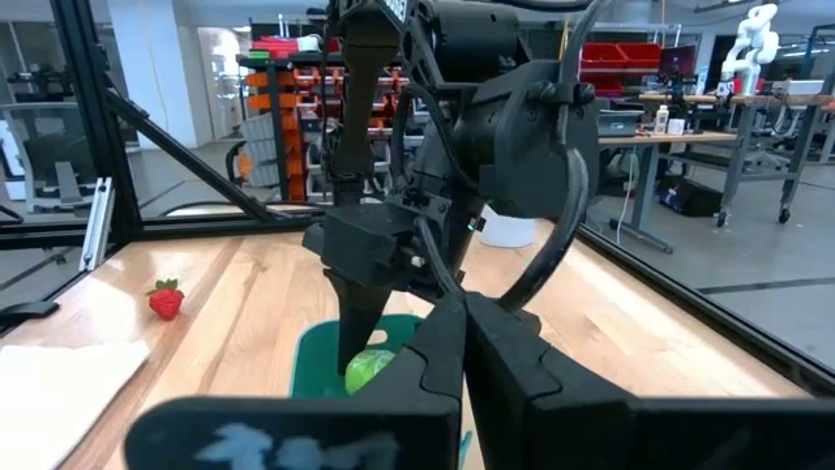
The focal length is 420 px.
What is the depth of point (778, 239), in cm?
306.7
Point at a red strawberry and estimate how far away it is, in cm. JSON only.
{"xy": [163, 298], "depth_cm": 46.0}
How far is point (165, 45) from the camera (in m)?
4.590
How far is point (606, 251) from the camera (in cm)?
61.5
